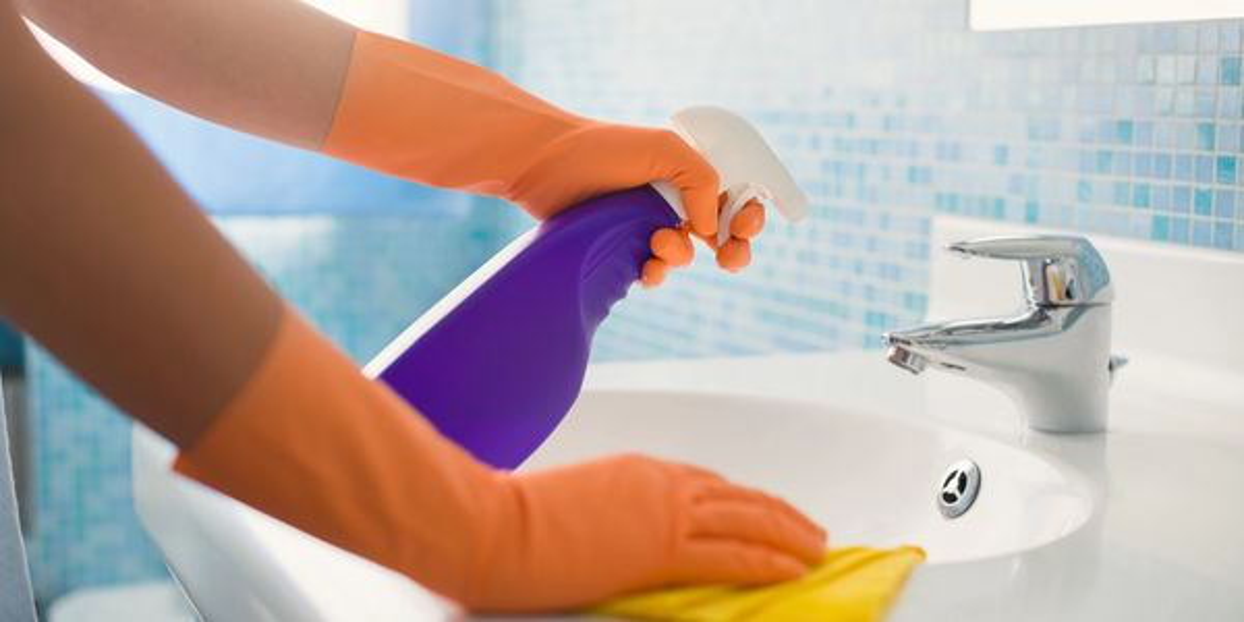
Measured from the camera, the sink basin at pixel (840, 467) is 1.38 metres away.
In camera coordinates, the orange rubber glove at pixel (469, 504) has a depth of 0.94 metres.
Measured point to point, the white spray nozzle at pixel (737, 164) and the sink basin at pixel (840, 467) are 0.21 metres apart.
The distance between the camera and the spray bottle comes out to 1.20 metres.
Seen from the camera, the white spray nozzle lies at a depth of 1.29 metres.
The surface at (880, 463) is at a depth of 1.36 metres.
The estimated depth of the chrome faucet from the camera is 1.29 metres.
